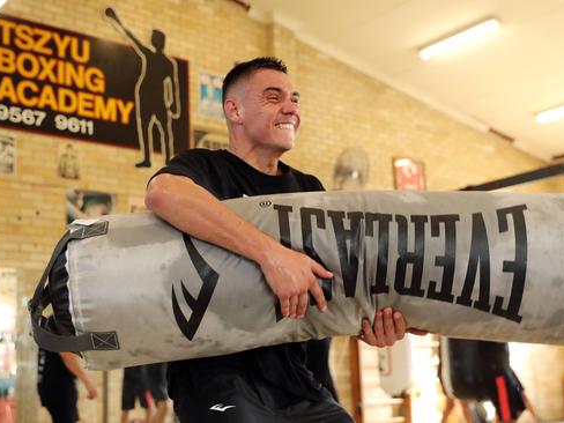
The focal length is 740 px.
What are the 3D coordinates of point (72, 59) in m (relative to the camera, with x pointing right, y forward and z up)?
(-2.07, 7.28, 1.50)

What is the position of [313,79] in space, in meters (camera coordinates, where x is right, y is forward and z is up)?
(0.40, 9.38, 1.67)

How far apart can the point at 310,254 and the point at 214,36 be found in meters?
7.11

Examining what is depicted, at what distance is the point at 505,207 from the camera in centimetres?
183

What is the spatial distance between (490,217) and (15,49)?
6152 millimetres

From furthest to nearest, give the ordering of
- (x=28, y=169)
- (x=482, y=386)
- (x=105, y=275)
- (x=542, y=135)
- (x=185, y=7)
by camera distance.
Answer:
(x=542, y=135), (x=185, y=7), (x=28, y=169), (x=482, y=386), (x=105, y=275)

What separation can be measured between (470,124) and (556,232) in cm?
974

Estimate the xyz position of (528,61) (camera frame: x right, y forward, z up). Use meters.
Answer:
(3.07, 9.30, 1.86)

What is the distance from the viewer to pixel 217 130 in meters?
8.24

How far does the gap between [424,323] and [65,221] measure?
5646 millimetres

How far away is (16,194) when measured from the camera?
6.74m

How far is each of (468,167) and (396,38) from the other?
9.45 ft

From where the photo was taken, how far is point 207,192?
177 centimetres

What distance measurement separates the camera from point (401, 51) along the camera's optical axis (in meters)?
9.36

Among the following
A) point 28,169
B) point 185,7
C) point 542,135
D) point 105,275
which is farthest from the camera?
point 542,135

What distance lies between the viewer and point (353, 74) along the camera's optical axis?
9854 mm

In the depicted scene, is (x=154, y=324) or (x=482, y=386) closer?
(x=154, y=324)

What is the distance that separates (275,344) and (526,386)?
10.3m

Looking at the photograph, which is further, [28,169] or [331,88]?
[331,88]

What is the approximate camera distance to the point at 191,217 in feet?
5.65

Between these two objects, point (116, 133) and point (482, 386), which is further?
point (116, 133)

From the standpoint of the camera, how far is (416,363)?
920 cm

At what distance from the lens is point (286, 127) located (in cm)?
218
